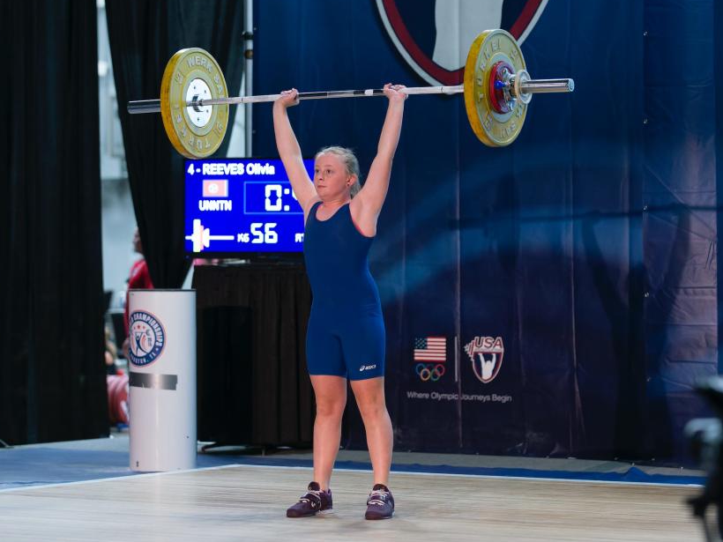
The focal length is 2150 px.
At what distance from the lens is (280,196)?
33.6 ft

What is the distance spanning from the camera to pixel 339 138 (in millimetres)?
11020

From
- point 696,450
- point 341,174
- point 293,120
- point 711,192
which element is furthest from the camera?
point 293,120

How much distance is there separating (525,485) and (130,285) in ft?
15.1

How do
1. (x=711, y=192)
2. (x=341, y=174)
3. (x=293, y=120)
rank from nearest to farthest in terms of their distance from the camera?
(x=341, y=174) < (x=711, y=192) < (x=293, y=120)

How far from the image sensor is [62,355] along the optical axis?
1181cm

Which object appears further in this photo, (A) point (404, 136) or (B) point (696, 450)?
(A) point (404, 136)

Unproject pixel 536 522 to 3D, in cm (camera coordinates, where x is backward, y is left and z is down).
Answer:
(-683, -55, 80)

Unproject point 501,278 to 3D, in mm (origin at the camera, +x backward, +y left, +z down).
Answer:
(-10309, -668, 34)

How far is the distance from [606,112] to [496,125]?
7.23 ft

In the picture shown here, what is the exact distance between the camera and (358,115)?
430 inches

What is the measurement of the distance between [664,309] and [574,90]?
3.93 feet

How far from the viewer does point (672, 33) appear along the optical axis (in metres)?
9.55

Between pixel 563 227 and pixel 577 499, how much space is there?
8.20 ft

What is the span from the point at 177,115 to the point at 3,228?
11.0ft

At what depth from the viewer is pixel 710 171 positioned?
939 cm

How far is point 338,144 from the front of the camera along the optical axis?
35.9ft

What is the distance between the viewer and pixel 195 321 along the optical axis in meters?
9.72

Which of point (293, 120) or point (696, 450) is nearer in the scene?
point (696, 450)

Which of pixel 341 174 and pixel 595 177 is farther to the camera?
pixel 595 177

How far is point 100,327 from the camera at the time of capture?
1207 cm

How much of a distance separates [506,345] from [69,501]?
3203mm

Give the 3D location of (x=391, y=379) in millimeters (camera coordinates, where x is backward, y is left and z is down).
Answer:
(-10716, -151, 539)
